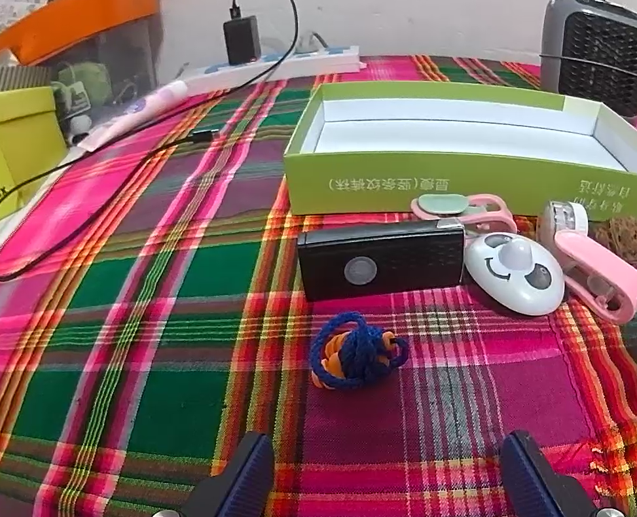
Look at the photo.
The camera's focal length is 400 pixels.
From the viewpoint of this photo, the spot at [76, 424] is 134 mm away.
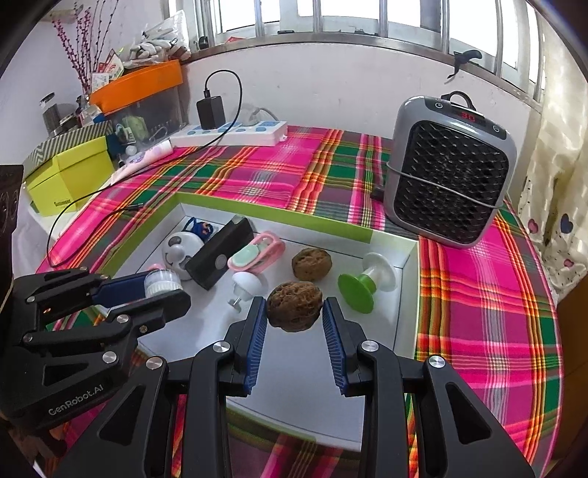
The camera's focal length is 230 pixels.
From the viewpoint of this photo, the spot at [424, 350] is 129 mm away.
